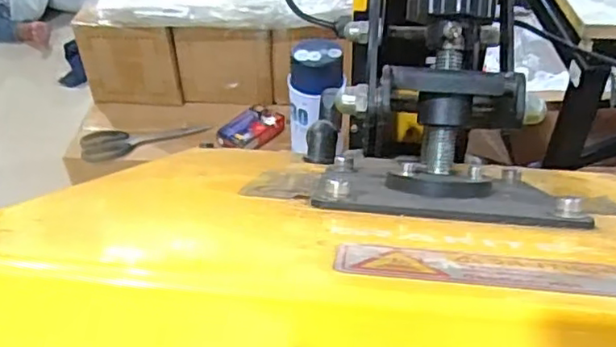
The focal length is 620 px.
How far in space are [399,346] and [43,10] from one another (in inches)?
90.69

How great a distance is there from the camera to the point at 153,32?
94.3 centimetres

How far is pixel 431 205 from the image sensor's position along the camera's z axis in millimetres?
312

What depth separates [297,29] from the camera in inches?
35.40

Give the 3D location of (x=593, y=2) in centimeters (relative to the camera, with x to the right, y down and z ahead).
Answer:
(34.3, -20.5, 74.2)

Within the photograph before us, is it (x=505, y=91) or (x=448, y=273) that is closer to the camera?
(x=448, y=273)

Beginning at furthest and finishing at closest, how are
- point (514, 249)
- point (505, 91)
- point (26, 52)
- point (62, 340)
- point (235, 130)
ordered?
1. point (26, 52)
2. point (235, 130)
3. point (505, 91)
4. point (514, 249)
5. point (62, 340)

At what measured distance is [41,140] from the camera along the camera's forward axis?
2.250 m

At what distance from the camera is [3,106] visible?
218.1cm

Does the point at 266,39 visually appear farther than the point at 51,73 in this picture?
No

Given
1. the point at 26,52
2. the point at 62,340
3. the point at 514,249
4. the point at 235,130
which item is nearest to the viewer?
the point at 62,340

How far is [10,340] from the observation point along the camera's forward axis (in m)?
0.185

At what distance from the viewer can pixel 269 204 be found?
0.971ft

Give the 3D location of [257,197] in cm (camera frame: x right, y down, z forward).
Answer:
(-2.6, 1.2, 31.4)

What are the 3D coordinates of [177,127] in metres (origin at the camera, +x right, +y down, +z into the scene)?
(-0.213, -0.074, 1.012)

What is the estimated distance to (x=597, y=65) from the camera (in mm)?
734

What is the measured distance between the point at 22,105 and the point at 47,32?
0.912 ft

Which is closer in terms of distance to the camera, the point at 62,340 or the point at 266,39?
the point at 62,340

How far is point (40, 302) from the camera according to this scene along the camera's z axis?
0.183 metres

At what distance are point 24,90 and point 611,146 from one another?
189.5 cm

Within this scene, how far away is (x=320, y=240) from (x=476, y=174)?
144 mm

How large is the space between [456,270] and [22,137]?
232.2cm

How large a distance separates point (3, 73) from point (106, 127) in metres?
1.443
